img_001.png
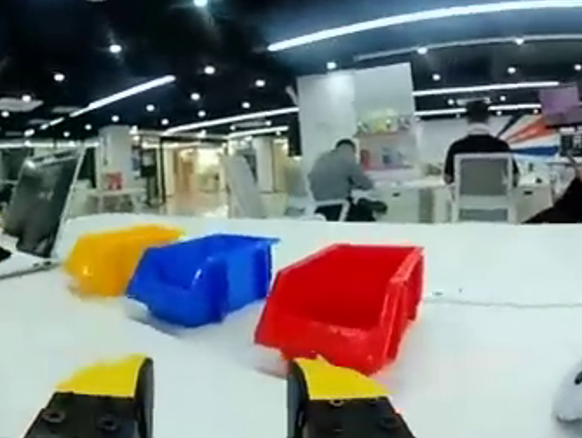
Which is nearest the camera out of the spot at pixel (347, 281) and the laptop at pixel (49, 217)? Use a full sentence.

For the spot at pixel (347, 281) versus the laptop at pixel (49, 217), closer to the camera is the spot at pixel (347, 281).

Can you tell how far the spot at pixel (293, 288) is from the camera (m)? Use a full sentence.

In this image, the depth of the spot at pixel (293, 288) is roughly 0.34 meters.

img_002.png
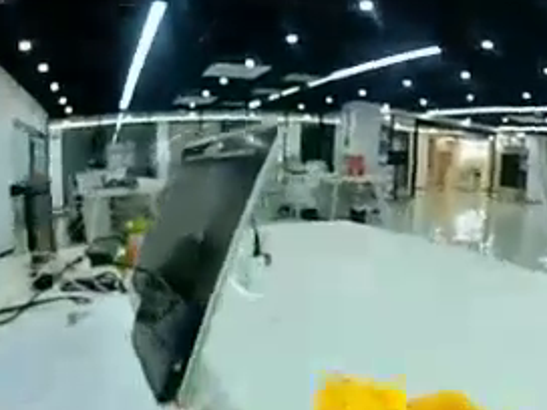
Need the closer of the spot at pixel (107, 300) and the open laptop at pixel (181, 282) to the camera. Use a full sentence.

The nearer to the camera, of the spot at pixel (107, 300) and the open laptop at pixel (181, 282), is the open laptop at pixel (181, 282).

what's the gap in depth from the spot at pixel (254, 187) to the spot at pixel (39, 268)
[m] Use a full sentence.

The additional distance from the camera to the spot at pixel (39, 268), beyond the spot at pixel (254, 187), is 0.51 meters.

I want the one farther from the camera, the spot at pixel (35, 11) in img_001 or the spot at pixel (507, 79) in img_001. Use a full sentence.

For the spot at pixel (35, 11) in img_001 versus the spot at pixel (507, 79) in img_001, the deeper object is the spot at pixel (507, 79) in img_001.

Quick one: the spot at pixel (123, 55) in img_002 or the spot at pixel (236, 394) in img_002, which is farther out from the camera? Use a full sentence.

Of the spot at pixel (236, 394) in img_002 and the spot at pixel (123, 55) in img_002, the one with the larger depth is the spot at pixel (123, 55) in img_002.

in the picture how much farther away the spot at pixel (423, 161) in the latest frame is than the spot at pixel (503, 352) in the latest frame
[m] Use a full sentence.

The distance from the camera to the spot at pixel (423, 161) in the latest frame exceeds that to the spot at pixel (503, 352) in the latest frame by 4.70 meters.

